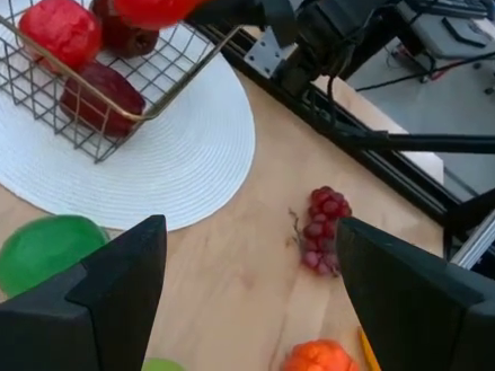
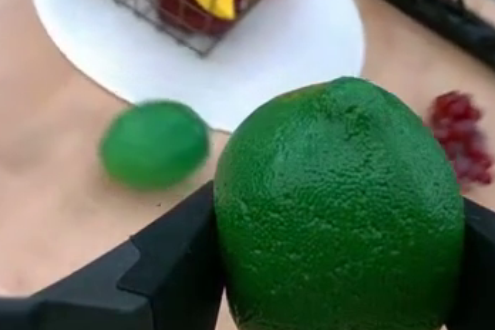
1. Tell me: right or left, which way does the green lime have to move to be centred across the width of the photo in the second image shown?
left
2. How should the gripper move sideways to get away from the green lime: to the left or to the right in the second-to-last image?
right
